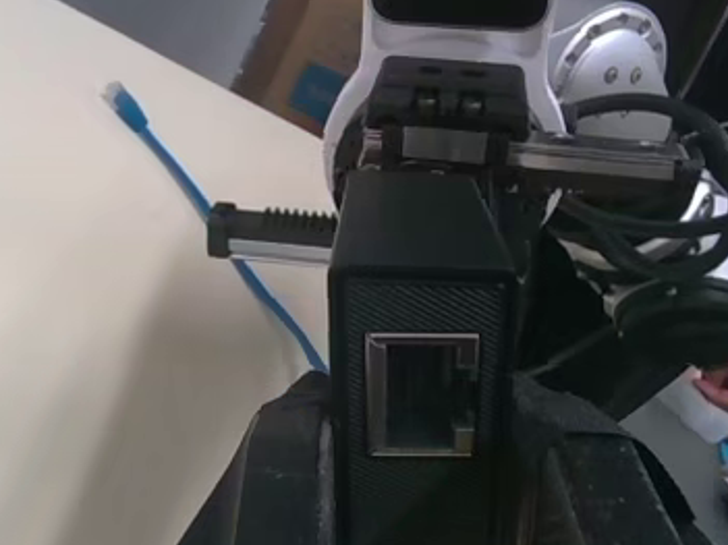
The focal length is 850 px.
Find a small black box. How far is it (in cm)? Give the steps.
Pixel: (426, 396)
Endpoints: (334, 435), (502, 435)
Apparent size = 502 - 334 = 168 px
True size ≈ 1.7 cm
Distance = focal length * true size / apparent size = 850 * 1.7 / 168 = 8.6 cm
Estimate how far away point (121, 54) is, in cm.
59.7
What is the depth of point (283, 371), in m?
0.38
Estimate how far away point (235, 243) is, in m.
0.22
